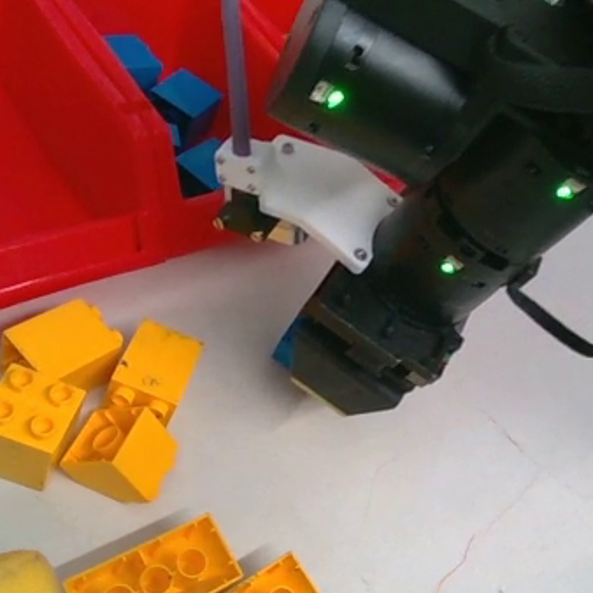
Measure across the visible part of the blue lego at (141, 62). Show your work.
Actual size ≈ 3.5 cm
Edges: (122, 36), (156, 83)
Apparent size = √((156 − 122)² + (83 − 36)²) = 58 px
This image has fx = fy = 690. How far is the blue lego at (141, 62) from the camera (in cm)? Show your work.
Distance = focal length × actual size ÷ apparent size = 690 × 3.5 ÷ 58 = 41.6 cm
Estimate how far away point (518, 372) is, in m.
0.48
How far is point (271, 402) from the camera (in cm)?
37.0
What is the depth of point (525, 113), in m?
0.22
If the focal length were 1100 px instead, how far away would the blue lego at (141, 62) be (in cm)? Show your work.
Distance = focal length × actual size ÷ apparent size = 1100 × 3.5 ÷ 58 = 66.4 cm
